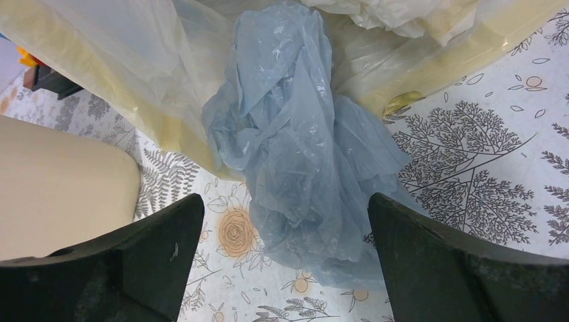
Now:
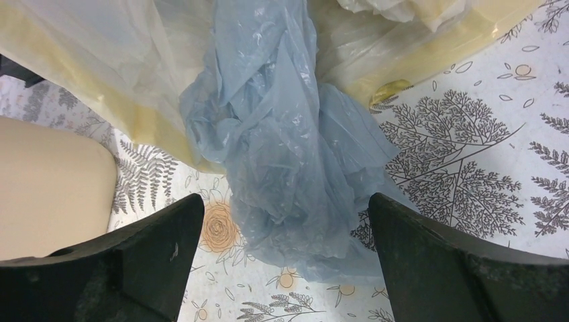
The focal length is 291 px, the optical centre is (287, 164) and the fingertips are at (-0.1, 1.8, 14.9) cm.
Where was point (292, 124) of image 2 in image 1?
[308, 133]
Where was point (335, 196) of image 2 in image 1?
[349, 202]
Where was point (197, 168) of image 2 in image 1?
[218, 175]
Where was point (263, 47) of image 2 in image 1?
[282, 62]
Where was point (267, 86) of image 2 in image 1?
[285, 98]
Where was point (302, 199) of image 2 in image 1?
[318, 204]
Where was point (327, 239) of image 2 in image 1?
[341, 242]
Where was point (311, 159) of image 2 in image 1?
[326, 166]
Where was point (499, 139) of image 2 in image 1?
[511, 149]
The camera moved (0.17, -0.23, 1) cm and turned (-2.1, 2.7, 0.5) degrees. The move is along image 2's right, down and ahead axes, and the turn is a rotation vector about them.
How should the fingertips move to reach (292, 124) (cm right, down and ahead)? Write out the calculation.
Same point in image 1: (308, 133)
Lens distortion: small
Corrected for the turn = (308, 133) rotated by (2.1, -2.7, -0.5) degrees = (294, 122)
Parallax in x = 294 - 292 = 2 px, too small to triangulate
Estimated depth ≈ 14.7 cm
Right of the camera = (x - centre x) * depth / focal length = (292 - 287) * 14.7 / 291 = 0.3 cm
Down from the camera = (y - centre y) * depth / focal length = (124 - 164) * 14.7 / 291 = -2.0 cm
From the fingertips = (right, down, depth) - fingertips = (0.3, -2.0, 14.7) - (-0.1, 1.8, 14.9) = (0.4, -3.8, -0.2) cm
Between the fingers? no
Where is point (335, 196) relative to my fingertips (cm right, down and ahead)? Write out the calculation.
Same point in image 1: (349, 202)
Lens distortion: small
Corrected for the turn = (349, 202) rotated by (2.1, -2.7, -0.5) degrees = (335, 190)
Parallax in y = 190 - 196 = -6 px, too small to triangulate
Estimated depth ≈ 14.9 cm
Right of the camera = (x - centre x) * depth / focal length = (335 - 287) * 14.9 / 291 = 2.5 cm
Down from the camera = (y - centre y) * depth / focal length = (196 - 164) * 14.9 / 291 = 1.6 cm
From the fingertips = (right, down, depth) - fingertips = (2.5, 1.6, 14.9) - (-0.1, 1.8, 14.9) = (2.6, -0.2, 0.0) cm
Between the fingers? maybe
